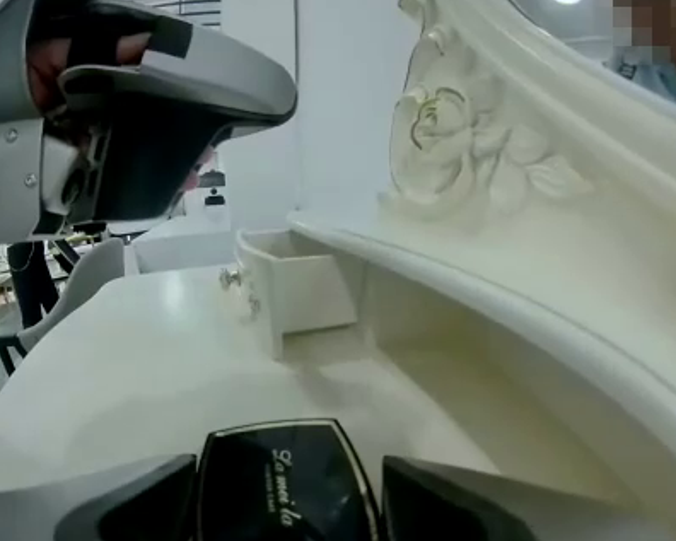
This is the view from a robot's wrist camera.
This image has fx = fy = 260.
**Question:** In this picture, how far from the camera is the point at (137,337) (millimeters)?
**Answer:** The camera is 176 millimeters from the point at (137,337).

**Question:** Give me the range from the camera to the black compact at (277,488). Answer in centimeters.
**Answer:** Somewhere near 7.5 centimeters.

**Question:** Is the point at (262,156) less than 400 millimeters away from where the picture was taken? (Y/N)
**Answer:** N.

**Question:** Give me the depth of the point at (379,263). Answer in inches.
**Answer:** 5.3 inches, roughly.

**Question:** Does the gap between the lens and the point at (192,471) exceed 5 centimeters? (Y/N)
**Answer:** Y.

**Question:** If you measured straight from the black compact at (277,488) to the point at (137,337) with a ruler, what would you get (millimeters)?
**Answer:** I get 186 millimeters.

